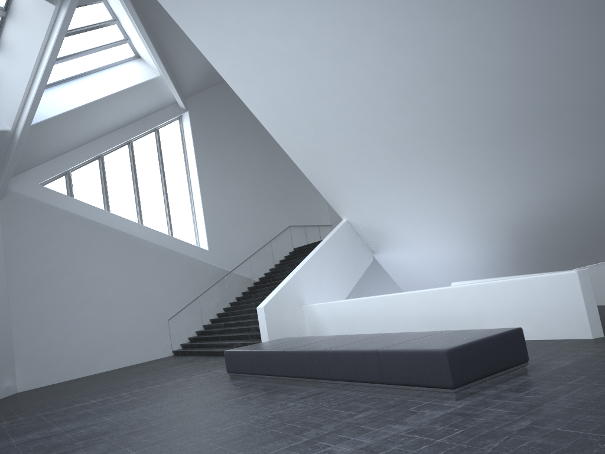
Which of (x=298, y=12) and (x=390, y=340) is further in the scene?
(x=298, y=12)

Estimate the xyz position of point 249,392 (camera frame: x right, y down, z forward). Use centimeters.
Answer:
(-86, 269, 852)

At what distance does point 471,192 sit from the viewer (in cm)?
1266

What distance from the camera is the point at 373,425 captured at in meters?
5.40

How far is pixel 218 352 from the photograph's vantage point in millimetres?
15515

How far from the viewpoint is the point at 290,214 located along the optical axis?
25314 millimetres

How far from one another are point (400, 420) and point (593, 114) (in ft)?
20.7

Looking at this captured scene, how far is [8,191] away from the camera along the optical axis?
15604 millimetres

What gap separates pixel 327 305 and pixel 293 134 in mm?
4904

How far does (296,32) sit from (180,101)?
10892 mm

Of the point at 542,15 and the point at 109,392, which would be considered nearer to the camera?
the point at 542,15

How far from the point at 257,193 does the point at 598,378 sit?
19143mm

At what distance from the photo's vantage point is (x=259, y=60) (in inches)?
493

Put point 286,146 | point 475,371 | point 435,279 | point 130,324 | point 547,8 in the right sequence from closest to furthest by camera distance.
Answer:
point 475,371 → point 547,8 → point 286,146 → point 130,324 → point 435,279

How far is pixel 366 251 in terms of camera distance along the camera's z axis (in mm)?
19319

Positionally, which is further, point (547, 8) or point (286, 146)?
point (286, 146)

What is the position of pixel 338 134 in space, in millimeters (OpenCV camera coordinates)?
(929, -2403, 13617)

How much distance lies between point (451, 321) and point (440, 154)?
12.6 feet

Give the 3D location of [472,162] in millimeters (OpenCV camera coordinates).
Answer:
(3760, -1419, 11597)

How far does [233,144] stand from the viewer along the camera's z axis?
23.3 m

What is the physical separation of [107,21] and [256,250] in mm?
10950

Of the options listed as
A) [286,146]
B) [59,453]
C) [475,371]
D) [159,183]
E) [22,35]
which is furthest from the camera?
[159,183]

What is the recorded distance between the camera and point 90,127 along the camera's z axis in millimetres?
17336
